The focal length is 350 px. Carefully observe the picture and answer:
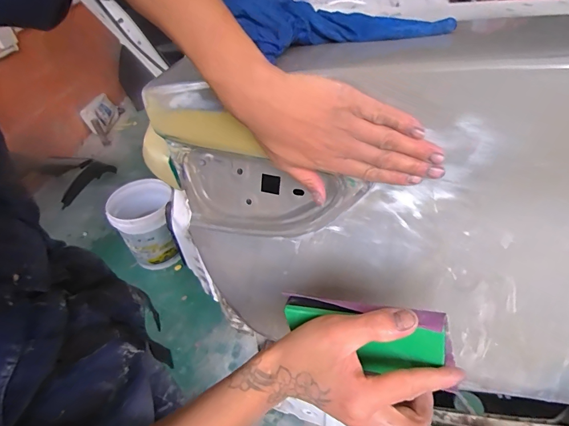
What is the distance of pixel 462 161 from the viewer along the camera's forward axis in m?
0.327

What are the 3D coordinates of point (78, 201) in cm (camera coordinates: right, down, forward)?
(-129.0, -7.0, 222.2)

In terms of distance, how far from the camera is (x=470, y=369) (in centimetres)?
40.3

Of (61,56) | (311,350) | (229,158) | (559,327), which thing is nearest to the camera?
(311,350)

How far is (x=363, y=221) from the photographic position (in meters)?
0.387

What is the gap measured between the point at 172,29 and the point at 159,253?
1.443 meters

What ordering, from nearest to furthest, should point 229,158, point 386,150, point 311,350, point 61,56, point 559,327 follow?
point 311,350 < point 386,150 < point 559,327 < point 229,158 < point 61,56

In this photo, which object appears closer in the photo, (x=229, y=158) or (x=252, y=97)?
(x=252, y=97)

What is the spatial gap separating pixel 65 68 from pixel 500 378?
2.815 metres

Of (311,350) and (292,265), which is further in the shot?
(292,265)

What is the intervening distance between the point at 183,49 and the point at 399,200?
25.3cm

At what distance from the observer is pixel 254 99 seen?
30.6cm

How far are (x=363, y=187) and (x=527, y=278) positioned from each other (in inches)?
7.36

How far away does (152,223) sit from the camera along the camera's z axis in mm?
1471

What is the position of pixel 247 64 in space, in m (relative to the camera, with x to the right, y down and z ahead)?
(-0.031, -0.127, 0.300)

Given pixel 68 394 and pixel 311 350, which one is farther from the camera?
pixel 68 394

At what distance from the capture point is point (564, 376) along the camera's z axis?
377 mm

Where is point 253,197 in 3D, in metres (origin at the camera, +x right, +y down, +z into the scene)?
(-0.041, -0.021, 0.471)

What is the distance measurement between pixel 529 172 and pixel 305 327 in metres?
0.245

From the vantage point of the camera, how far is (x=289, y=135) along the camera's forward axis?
323mm

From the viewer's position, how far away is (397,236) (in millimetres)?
381

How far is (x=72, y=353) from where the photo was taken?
383 millimetres

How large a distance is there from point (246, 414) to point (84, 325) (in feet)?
0.781
